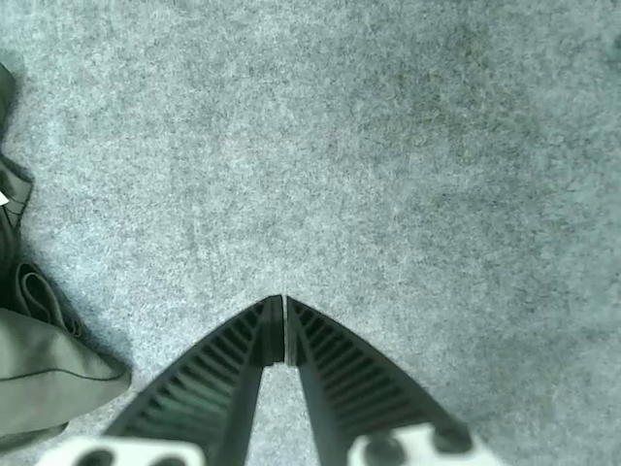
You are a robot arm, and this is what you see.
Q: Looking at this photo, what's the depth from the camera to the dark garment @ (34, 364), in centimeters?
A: 22.1
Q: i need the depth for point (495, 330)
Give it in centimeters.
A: 24.3
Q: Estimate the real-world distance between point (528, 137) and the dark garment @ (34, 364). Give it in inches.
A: 10.7
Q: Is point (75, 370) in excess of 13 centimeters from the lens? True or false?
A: True
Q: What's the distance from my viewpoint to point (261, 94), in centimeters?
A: 22.1
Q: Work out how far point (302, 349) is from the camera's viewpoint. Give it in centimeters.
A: 10.7
